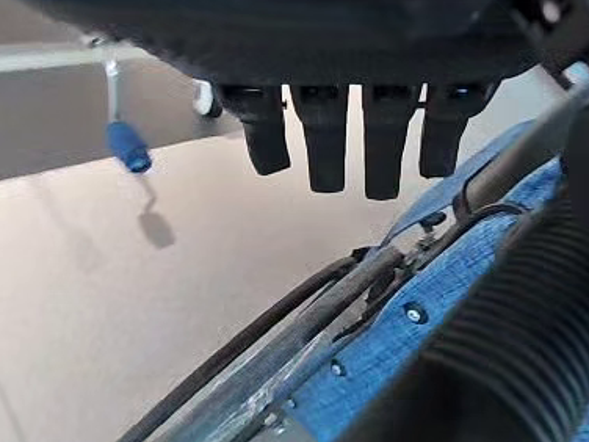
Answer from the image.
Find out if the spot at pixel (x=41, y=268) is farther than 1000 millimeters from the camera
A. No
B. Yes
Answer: A.
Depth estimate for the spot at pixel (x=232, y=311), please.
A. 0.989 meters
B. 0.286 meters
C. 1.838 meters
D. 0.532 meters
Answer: D.
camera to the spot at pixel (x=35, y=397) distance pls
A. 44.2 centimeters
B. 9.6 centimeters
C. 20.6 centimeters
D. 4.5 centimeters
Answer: A.
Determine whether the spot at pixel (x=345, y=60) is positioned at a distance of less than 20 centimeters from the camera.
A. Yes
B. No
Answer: A.
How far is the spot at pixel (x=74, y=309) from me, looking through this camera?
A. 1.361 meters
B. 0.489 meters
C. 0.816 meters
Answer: B.
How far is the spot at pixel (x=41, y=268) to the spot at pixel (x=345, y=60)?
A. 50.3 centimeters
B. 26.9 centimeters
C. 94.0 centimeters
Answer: A.
